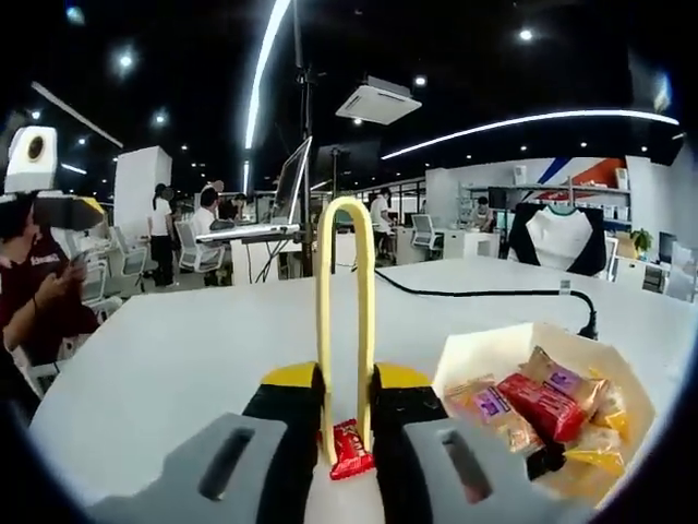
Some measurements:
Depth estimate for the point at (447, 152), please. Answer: 4657 millimeters
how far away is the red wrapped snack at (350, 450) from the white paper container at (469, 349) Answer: 134 millimeters
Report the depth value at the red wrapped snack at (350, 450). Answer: 94 millimeters
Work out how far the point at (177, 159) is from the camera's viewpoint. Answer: 3859 millimeters
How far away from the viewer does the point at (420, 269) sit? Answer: 629 millimeters
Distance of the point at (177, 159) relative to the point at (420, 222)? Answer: 5389 millimeters
